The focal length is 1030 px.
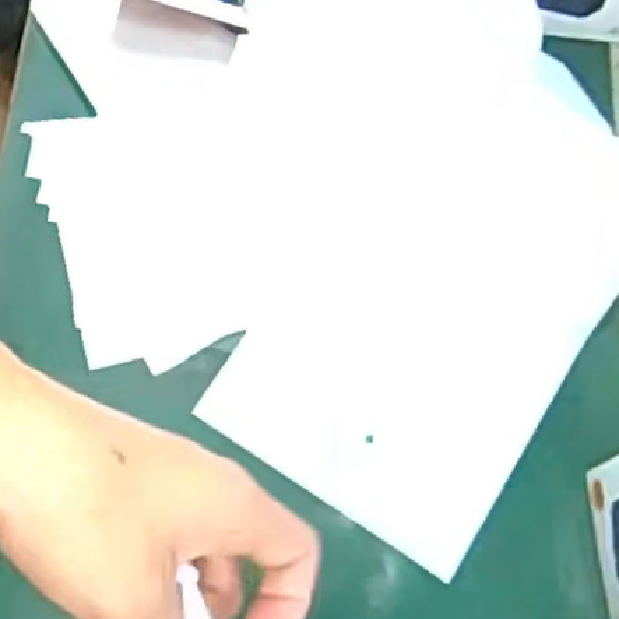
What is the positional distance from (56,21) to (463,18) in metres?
0.28

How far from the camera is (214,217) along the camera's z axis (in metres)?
0.64

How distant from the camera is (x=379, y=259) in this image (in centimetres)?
64.2

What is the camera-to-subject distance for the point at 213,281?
637 mm

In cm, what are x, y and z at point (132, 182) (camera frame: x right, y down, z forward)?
(-11.3, -8.1, 65.2)

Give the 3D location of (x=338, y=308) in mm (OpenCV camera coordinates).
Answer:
(18, -1, 639)

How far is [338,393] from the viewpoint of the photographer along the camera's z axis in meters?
0.63

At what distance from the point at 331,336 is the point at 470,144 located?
0.14 metres

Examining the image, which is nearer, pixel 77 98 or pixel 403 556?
pixel 403 556

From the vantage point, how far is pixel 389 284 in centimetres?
64.1

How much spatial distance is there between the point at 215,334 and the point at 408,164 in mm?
158

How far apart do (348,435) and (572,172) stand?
0.20 meters

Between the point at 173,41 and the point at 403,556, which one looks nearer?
the point at 403,556

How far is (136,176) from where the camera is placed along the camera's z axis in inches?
25.69

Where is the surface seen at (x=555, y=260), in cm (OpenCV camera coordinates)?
(14.4, -3.0, 62.8)

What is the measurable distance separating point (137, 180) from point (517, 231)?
23.7cm

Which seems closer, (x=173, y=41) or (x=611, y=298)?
(x=611, y=298)

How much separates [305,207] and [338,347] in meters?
0.09

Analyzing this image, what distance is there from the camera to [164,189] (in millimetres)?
649

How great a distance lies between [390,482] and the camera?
2.004ft

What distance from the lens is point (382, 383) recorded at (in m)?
0.63
